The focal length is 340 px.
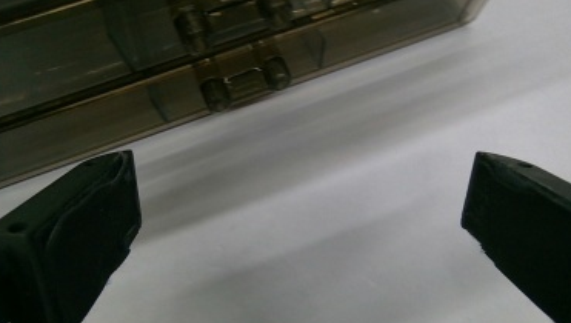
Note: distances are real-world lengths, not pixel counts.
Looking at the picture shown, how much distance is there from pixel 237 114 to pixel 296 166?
35mm

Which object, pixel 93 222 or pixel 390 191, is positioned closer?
pixel 93 222

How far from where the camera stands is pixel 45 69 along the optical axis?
3.77 inches

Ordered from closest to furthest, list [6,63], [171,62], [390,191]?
[6,63], [171,62], [390,191]

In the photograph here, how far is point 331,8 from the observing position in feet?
0.391

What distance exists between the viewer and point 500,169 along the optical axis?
0.255 ft

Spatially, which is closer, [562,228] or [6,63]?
[562,228]

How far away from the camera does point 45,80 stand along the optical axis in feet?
0.325

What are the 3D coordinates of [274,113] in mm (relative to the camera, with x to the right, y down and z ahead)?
(-5, -21, 147)

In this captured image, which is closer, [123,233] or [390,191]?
[123,233]

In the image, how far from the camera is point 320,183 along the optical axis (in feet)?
0.443

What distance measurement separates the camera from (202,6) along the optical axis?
9.8 cm

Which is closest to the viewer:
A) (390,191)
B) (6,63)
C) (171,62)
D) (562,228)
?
(562,228)

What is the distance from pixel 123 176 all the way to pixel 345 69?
110 mm

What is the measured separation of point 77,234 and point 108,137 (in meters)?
0.079

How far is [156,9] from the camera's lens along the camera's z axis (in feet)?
0.306

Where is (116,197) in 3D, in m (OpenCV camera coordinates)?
(-0.040, 0.009, 0.078)

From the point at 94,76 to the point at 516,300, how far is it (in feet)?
0.533

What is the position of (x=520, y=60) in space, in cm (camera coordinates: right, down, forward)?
(11.0, -4.7, 15.7)

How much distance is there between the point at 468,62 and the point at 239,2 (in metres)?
0.114

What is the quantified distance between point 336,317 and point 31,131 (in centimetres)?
12.5

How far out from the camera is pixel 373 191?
0.134 meters

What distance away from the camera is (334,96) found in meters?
0.150
